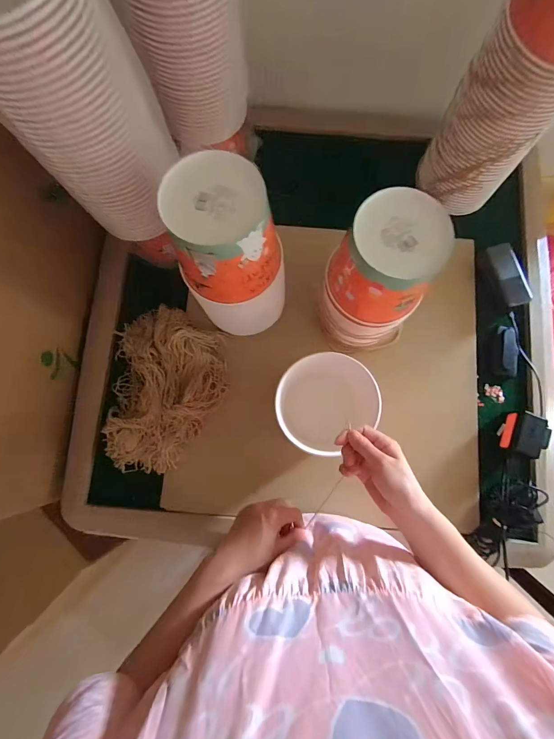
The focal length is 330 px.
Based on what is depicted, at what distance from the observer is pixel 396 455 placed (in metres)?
0.381

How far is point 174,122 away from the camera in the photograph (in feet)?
1.818

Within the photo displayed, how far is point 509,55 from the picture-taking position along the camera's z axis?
0.448 meters

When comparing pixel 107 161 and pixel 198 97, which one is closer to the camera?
pixel 107 161

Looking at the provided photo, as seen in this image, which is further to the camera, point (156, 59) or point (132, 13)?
point (156, 59)

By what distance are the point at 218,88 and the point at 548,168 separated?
1049 mm

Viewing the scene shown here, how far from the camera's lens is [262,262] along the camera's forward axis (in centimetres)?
46.0

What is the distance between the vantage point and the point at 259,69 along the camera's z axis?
29.26 inches

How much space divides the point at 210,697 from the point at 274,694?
4.4 cm

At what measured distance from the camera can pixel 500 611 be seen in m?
0.333

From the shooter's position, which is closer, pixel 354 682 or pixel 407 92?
pixel 354 682

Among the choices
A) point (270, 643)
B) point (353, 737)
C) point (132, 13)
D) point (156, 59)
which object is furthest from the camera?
point (156, 59)

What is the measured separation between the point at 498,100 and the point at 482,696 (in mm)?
714

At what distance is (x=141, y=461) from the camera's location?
0.625m

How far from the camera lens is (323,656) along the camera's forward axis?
25.6 cm

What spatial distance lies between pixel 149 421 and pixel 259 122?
2.374 feet

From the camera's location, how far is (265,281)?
0.493 meters

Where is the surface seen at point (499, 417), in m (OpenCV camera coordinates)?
(0.439, 0.095, 0.638)

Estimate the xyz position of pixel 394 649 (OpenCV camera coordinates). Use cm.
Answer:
(9.3, 22.1, 25.7)

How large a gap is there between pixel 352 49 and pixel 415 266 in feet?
2.074

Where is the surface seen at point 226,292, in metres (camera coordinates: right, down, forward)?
(-0.071, -0.109, 0.474)

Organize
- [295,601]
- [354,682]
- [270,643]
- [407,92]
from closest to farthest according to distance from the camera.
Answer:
[354,682], [270,643], [295,601], [407,92]

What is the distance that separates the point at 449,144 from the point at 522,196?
0.244m
